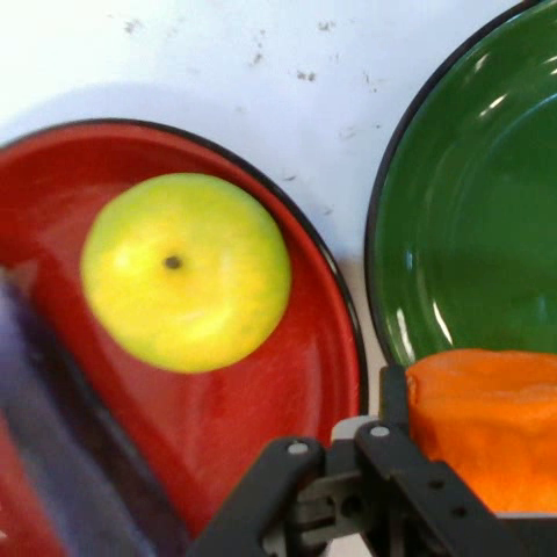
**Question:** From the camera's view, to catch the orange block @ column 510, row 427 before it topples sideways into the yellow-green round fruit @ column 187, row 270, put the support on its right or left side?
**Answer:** left

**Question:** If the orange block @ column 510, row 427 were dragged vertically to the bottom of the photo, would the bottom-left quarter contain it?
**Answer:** no

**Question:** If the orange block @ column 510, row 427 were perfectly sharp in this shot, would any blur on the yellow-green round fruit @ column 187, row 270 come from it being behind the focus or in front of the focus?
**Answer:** behind the focus

